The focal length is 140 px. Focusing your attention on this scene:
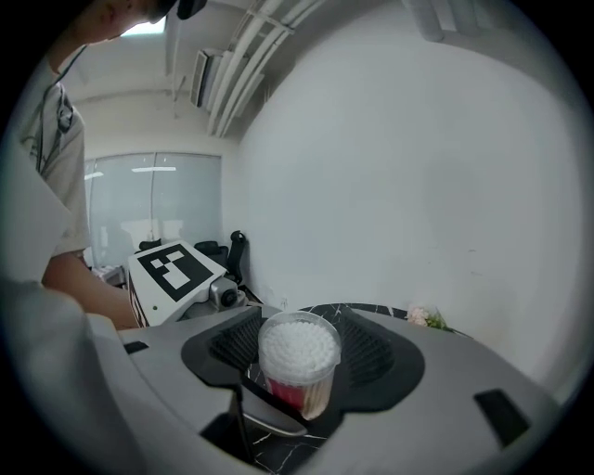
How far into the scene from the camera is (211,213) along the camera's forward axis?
209.3 cm

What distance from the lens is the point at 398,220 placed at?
0.535 m

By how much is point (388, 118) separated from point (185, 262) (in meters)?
0.869

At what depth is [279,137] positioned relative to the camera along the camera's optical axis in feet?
3.874

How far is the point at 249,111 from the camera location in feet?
5.973

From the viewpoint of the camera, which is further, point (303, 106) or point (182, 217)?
point (182, 217)

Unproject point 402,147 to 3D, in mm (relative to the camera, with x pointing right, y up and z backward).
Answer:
(449, 387, -466)

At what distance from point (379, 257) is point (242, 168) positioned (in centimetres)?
223.2

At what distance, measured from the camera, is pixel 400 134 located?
457 millimetres

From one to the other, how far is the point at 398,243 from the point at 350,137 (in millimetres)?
605

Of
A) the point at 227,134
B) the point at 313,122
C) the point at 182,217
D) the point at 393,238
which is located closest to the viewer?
the point at 393,238

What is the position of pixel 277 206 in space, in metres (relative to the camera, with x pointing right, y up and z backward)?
(-0.205, 0.291, -1.305)

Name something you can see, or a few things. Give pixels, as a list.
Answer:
- lid [300, 343]

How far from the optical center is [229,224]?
225.7cm

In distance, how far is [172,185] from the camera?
164.8cm

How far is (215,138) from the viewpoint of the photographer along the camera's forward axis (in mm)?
1965

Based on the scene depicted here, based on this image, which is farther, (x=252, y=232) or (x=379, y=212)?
(x=252, y=232)

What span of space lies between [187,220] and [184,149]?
1160 millimetres
